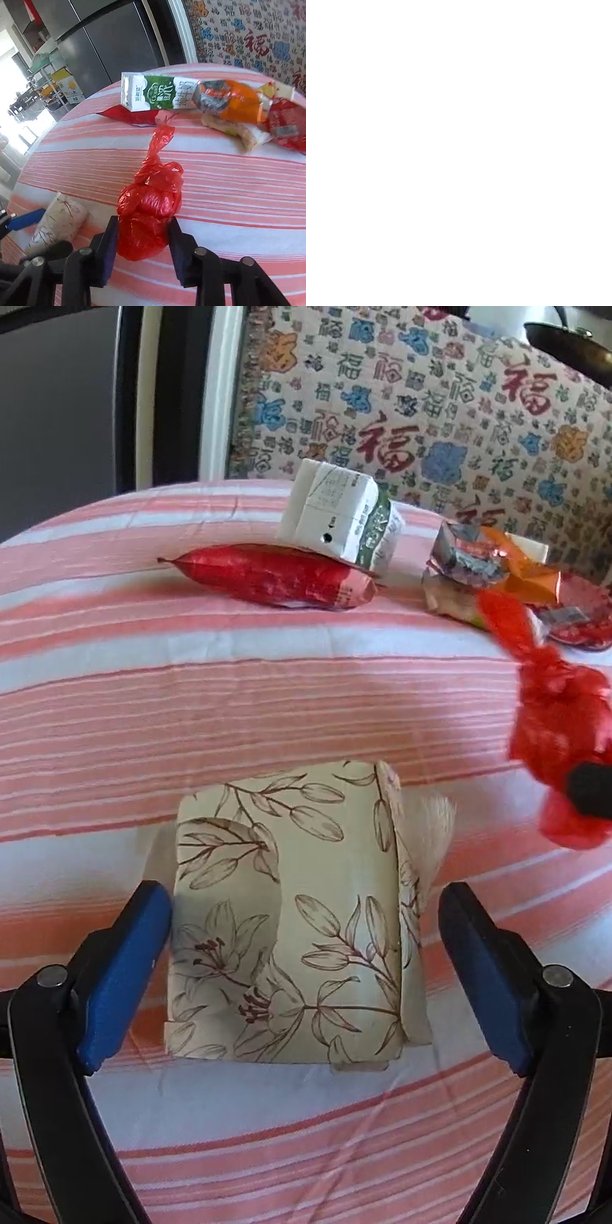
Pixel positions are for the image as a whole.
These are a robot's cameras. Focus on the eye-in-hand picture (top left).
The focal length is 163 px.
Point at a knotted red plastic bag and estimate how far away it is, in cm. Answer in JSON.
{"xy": [148, 203], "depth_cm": 10.4}
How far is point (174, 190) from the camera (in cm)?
10.9
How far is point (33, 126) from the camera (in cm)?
300.7
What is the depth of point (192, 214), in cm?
13.0
